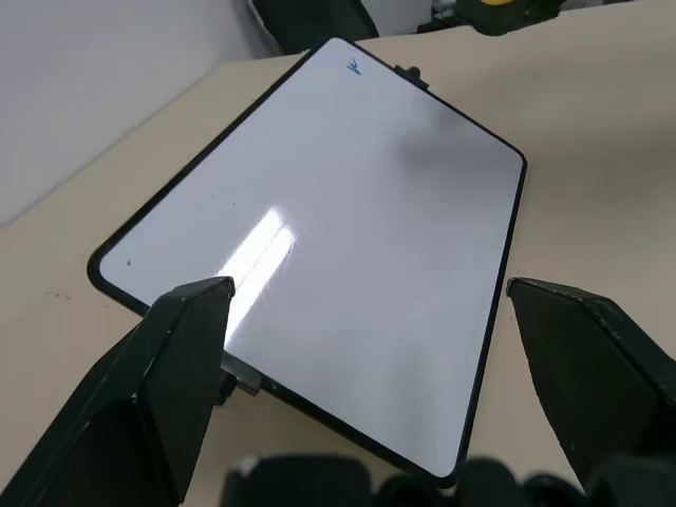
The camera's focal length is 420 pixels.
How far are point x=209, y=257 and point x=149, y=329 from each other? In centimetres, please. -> 12.4
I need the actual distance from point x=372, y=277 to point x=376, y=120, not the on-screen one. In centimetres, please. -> 12.8
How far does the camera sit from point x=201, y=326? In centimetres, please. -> 8.1
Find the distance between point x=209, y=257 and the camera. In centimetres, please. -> 18.9
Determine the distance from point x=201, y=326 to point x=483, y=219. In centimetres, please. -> 24.4
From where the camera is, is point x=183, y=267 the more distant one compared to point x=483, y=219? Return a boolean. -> false
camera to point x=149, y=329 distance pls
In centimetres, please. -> 6.9
